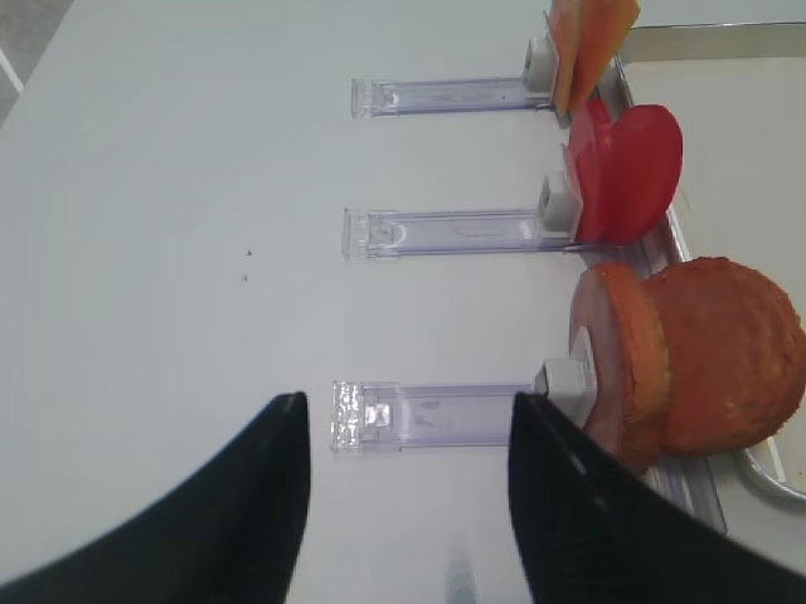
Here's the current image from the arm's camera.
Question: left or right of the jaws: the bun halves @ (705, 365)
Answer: right

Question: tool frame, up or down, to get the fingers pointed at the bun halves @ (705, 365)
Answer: down

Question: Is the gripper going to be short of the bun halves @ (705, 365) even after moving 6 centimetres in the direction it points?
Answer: yes

